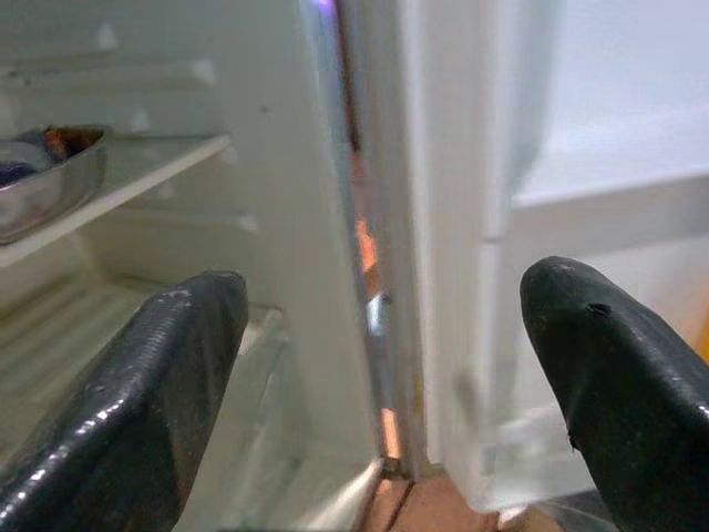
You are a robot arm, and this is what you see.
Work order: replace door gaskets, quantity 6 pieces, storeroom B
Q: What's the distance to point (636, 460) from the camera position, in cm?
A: 6.5 cm
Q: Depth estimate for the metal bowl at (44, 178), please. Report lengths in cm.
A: 24.3 cm
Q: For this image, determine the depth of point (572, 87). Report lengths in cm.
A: 30.5 cm
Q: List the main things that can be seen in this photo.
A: Open fridge, shelves, metal bowl, two black gripper fingers
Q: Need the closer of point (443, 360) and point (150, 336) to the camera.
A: point (150, 336)
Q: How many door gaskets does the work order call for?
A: 6 pieces
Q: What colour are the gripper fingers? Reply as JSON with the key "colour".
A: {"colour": "black"}
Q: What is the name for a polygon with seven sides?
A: Heptagon
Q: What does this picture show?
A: Two black gripper fingers reach toward an open refrigerator with a metal bowl on one of its shelves.
